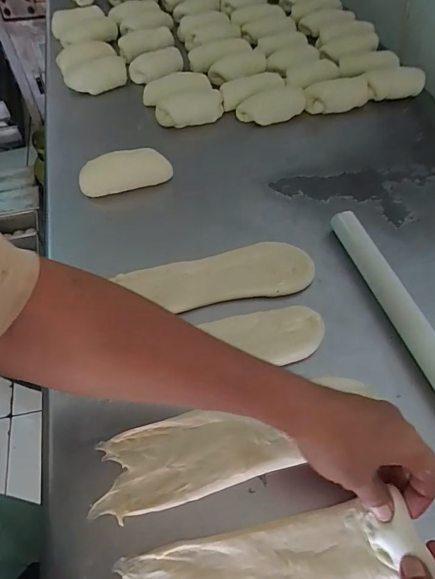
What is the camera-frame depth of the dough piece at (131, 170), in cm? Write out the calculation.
Edges: (78, 182), (170, 162)
Actual size parallel to the image plane: about 13.4 cm
Size in the image = sqrt((170 - 78)^2 + (182 - 162)^2) = 94 px
Focal length: about 390 px
Depth = focal length * actual size / size in the image = 390 * 13.4 / 94 = 55.6 cm
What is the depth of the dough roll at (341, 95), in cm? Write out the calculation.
Edges: (305, 101), (368, 90)
Actual size parallel to the image plane: about 11.5 cm
Size in the image = sqrt((368 - 305)^2 + (101 - 90)^2) = 64 px
Depth = focal length * actual size / size in the image = 390 * 11.5 / 64 = 70.1 cm
